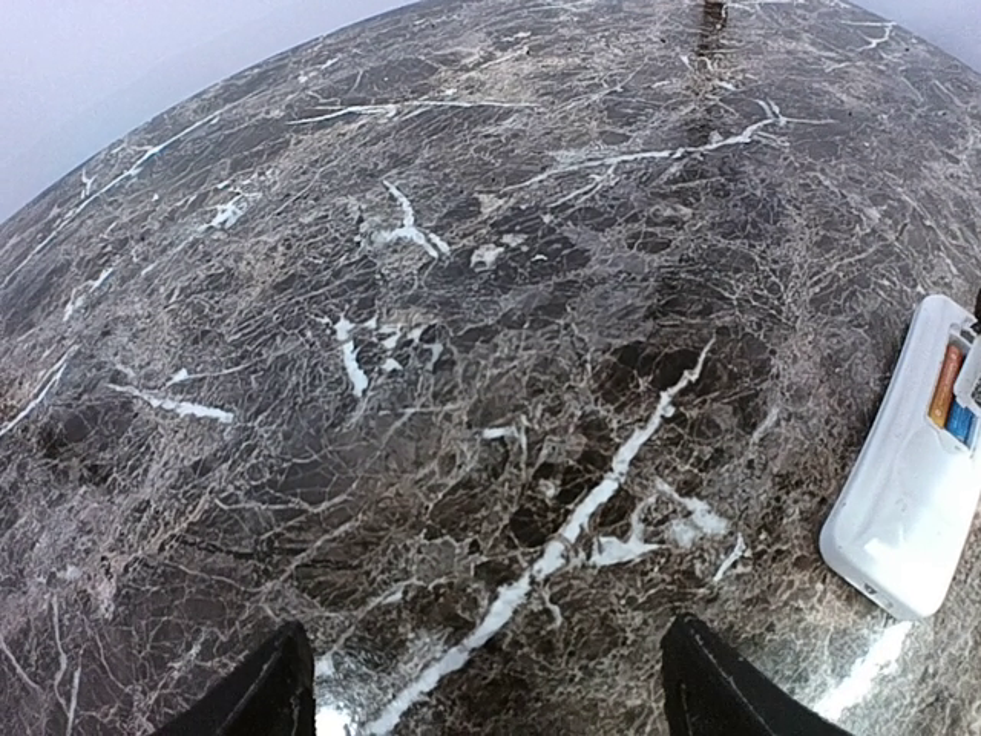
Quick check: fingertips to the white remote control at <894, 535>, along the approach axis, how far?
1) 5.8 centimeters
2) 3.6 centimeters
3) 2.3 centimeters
3) 2.3 centimeters
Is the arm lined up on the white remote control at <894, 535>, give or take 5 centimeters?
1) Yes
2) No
2) No
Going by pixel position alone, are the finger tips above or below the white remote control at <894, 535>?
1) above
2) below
2) below
